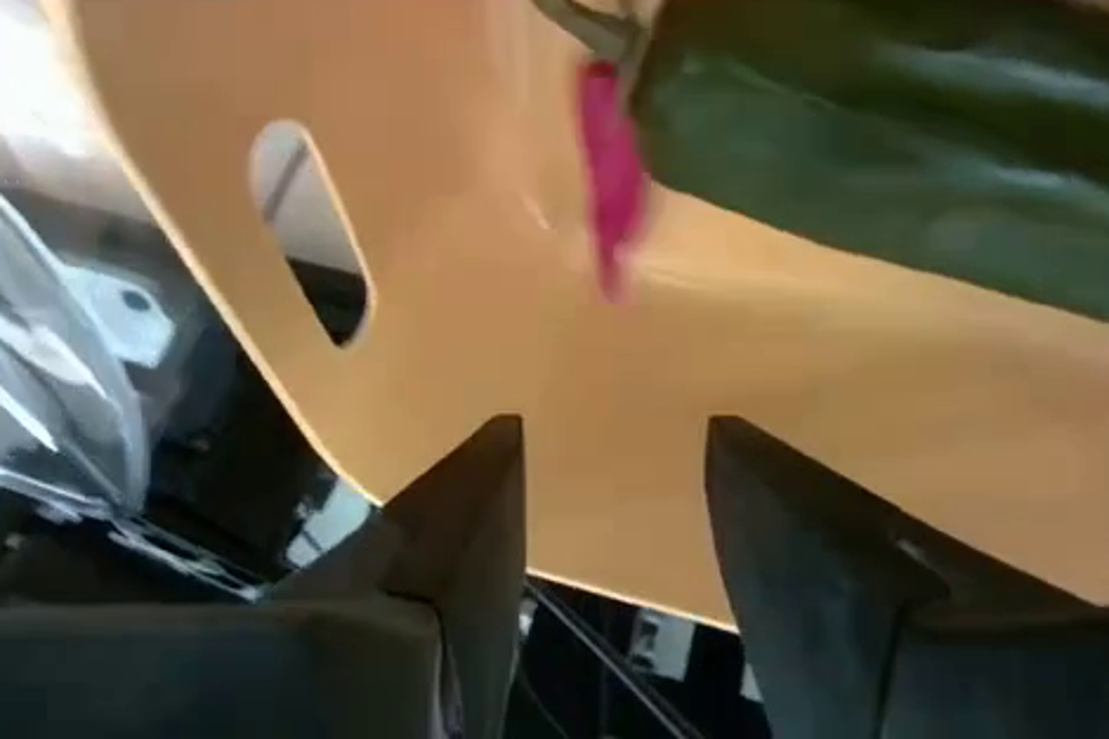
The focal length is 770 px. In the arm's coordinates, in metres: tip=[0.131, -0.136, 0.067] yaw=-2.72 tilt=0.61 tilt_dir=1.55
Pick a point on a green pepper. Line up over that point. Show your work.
Green pepper: at (963, 138)
Going straight down, the gripper lands at: (703, 136)
Gap right in the image ≈ 0.038 m
Gap up in the image ≈ 0.029 m
Image right, in the arm's axes = (cos(yaw), sin(yaw)) = (cos(-2.72), sin(-2.72)) = (-0.912, -0.409)
Image up, in the arm's axes = (-sin(yaw), cos(yaw)) = (0.409, -0.912)
Move = gap right × image right + gap up × image up = 0.038 × (-0.912, -0.409) + 0.029 × (0.409, -0.912) = (-0.023, -0.042) m
New position = tip + move = (0.131, -0.136) + (-0.023, -0.042) = (0.108, -0.178) m
Length of the move = √((-0.023)² + (-0.042)²) = 0.048 m
Lined up before moving (within 0.02 m)? 0.048 ≥ 0.02, so no
